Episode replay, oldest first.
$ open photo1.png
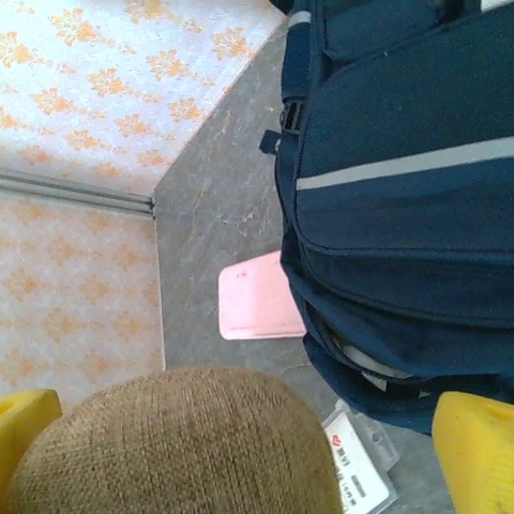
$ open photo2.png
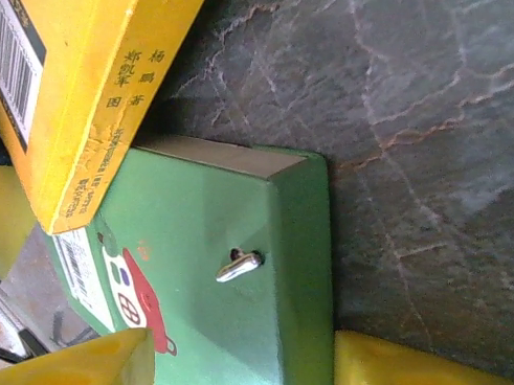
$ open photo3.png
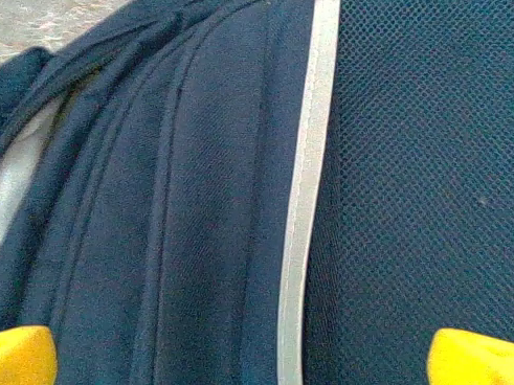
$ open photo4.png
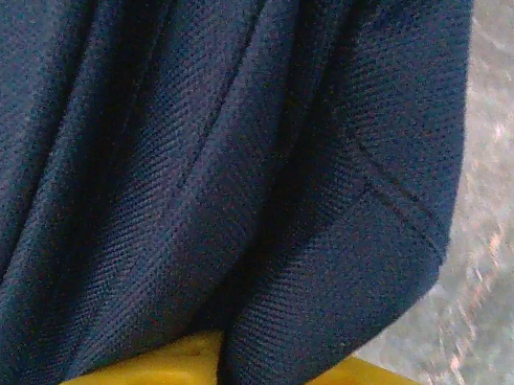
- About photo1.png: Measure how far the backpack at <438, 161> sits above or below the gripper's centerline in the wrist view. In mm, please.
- Up by 17 mm
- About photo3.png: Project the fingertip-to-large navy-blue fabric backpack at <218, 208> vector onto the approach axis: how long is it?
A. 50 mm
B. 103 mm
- A. 50 mm
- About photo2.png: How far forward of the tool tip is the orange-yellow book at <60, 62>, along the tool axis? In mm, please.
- 14 mm
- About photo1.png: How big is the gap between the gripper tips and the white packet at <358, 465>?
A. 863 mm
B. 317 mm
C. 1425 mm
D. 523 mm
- B. 317 mm
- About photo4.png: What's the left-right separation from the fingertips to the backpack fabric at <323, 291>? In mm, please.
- Right by 11 mm
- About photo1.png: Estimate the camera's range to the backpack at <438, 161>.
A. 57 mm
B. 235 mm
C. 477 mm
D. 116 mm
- B. 235 mm
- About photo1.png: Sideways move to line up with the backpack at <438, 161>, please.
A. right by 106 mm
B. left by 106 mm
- A. right by 106 mm
